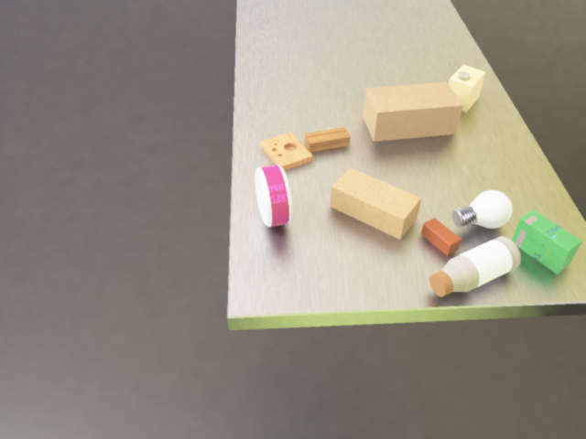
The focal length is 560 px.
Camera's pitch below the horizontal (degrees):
45
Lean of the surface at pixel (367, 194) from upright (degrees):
90
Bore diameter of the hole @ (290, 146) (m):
0.022
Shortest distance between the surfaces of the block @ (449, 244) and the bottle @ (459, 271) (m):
0.023
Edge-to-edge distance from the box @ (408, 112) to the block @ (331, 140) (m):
0.043
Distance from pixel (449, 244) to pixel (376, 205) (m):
0.111
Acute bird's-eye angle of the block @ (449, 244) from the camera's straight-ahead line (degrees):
36
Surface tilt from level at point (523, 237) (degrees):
90
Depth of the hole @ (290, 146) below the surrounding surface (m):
0.009
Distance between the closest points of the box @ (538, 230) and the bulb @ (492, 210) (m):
0.018
